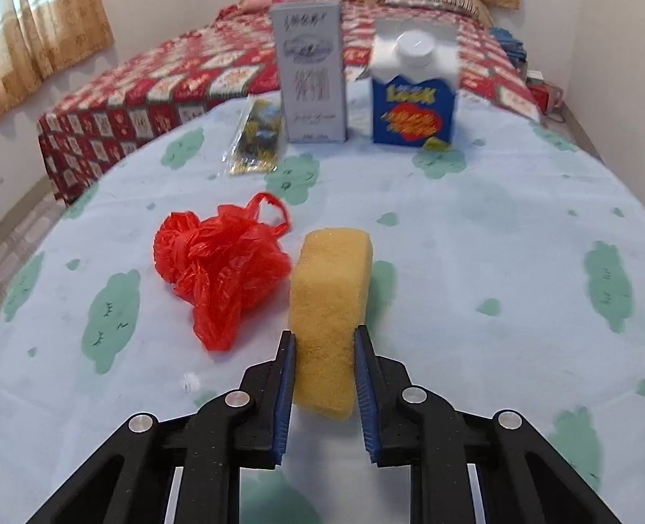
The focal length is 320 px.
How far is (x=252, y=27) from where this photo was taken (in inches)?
40.22

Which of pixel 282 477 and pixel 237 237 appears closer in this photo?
pixel 282 477

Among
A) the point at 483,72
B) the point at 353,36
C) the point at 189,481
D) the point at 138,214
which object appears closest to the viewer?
the point at 189,481

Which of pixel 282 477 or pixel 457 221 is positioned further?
pixel 457 221

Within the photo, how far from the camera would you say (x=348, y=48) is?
1.630 ft

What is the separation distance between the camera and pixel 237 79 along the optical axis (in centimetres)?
47.6

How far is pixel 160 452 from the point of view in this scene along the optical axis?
6.2cm

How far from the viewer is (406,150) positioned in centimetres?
25.4

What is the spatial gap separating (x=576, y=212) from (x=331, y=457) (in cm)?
23.9

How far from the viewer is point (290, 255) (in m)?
0.192

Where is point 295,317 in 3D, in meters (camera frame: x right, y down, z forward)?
(-0.010, 0.022, 0.123)

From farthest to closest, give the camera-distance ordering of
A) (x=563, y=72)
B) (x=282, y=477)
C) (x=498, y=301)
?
(x=563, y=72), (x=498, y=301), (x=282, y=477)

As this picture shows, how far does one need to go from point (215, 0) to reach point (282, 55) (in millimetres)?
2871

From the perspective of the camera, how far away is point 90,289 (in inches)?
7.10

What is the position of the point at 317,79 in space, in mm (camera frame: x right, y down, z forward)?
(-4, -149, 232)

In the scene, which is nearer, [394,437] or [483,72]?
[394,437]

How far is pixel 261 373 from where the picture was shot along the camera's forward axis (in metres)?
0.093

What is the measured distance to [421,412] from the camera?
70 millimetres

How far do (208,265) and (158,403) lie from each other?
7.6 cm

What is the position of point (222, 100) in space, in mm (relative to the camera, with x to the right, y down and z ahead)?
(-176, -283, 490)

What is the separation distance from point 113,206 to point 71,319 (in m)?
0.114

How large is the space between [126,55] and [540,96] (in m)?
2.993

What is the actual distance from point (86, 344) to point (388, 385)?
18.0cm
